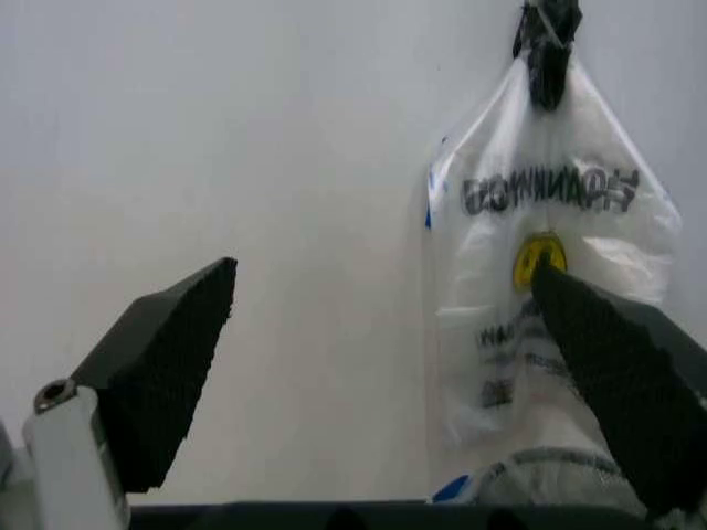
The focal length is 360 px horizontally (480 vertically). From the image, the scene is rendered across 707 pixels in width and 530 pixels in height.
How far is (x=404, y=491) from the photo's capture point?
57.7cm

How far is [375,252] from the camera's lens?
0.497 metres

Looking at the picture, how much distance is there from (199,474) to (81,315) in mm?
243

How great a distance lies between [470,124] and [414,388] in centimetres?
29.1

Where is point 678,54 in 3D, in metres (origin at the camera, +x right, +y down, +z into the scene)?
(0.427, -0.208, 0.466)

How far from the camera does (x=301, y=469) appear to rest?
55.9cm

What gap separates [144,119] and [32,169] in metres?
0.153

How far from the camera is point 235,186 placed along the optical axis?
0.469 m

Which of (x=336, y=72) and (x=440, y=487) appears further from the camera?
(x=440, y=487)

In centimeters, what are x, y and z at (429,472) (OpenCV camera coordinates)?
(12.4, 24.6, 57.2)

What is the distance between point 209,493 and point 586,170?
629 millimetres

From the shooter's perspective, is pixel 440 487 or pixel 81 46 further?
pixel 440 487

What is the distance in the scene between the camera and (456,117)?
0.468 meters

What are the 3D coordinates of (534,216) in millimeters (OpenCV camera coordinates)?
(241, -50, 471)

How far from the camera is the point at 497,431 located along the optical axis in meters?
0.494

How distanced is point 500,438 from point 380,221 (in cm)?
28.4

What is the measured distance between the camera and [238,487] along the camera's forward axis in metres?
0.559

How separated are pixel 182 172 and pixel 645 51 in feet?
2.007

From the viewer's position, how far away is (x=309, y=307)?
0.508 metres

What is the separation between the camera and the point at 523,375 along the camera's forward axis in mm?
510
